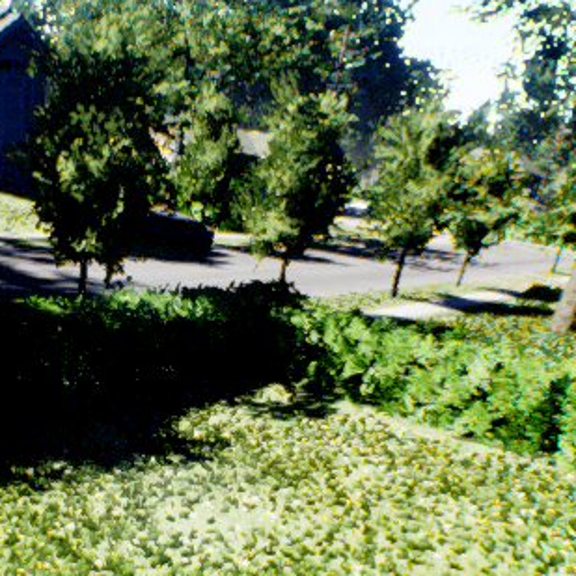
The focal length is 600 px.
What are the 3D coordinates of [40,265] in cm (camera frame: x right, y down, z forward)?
(-861, -82, 1977)

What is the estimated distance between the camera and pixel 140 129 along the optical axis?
465 inches

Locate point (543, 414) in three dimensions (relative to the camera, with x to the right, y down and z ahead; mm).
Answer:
(3748, 1998, 9832)

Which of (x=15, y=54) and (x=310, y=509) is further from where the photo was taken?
(x=15, y=54)

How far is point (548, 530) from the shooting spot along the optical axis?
288 inches

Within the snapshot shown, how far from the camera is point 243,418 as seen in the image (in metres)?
9.86

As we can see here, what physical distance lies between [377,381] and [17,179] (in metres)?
29.9

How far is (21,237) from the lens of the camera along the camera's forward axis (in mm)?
23941

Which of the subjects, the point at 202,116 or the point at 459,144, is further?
the point at 202,116

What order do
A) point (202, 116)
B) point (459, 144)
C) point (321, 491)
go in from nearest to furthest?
1. point (321, 491)
2. point (459, 144)
3. point (202, 116)

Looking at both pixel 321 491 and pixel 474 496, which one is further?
pixel 474 496

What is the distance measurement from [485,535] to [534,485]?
2.10 m

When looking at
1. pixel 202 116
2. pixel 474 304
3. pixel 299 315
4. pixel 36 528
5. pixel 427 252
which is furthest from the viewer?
pixel 427 252

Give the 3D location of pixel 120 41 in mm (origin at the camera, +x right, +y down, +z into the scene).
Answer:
(-3423, -4821, 12269)

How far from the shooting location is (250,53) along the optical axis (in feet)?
128

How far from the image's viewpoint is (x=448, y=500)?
7750 mm

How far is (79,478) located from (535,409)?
753 centimetres

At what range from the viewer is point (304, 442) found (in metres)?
8.91

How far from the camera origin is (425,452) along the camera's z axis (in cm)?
915

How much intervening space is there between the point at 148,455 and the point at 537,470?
218 inches

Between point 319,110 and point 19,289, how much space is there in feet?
32.4

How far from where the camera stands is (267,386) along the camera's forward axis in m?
11.8

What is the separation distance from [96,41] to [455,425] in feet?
29.5
